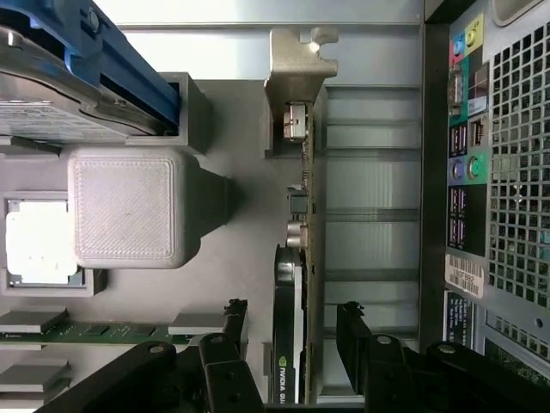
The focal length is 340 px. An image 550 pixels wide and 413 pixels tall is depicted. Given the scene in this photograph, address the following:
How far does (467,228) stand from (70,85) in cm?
19.3

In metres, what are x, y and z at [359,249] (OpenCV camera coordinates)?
(0.057, 0.026, 0.225)

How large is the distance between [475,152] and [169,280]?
19.5 cm

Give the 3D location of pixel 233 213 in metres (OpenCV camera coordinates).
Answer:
(-0.026, 0.002, 0.219)

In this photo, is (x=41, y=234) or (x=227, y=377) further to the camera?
(x=41, y=234)

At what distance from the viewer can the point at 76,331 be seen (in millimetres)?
206

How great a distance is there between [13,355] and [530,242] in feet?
0.999

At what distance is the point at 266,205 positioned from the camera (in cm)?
21.8

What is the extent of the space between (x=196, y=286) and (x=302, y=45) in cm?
16.9

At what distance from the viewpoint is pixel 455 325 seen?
210mm

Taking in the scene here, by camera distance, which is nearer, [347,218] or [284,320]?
[284,320]

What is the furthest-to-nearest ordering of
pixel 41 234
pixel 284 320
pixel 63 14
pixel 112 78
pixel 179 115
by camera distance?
pixel 41 234
pixel 179 115
pixel 284 320
pixel 112 78
pixel 63 14

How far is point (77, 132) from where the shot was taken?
168 millimetres

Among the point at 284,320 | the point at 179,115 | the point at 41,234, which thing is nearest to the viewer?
the point at 284,320

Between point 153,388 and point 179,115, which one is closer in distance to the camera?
point 153,388

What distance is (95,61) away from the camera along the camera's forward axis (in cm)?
9.5

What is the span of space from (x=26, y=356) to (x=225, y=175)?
0.588 feet

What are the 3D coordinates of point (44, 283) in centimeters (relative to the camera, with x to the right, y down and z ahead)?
(-14.3, 4.5, 20.8)

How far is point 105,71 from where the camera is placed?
10.4 centimetres

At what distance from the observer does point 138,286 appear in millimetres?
220

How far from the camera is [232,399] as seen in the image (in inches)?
2.91

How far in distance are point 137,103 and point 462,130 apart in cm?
16.9

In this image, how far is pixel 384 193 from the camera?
22.2cm
